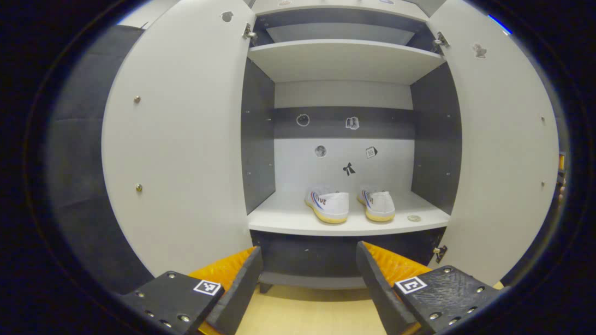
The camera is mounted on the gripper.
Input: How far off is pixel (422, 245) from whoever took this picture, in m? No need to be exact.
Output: 0.37 m.
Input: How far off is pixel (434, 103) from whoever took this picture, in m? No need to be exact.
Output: 0.34 m.
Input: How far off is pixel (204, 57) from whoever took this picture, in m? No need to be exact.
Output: 0.19 m.
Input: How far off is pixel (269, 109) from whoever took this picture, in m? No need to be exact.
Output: 0.53 m.
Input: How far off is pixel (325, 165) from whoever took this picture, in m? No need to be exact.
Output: 0.57 m.
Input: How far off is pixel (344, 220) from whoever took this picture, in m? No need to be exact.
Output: 0.35 m.
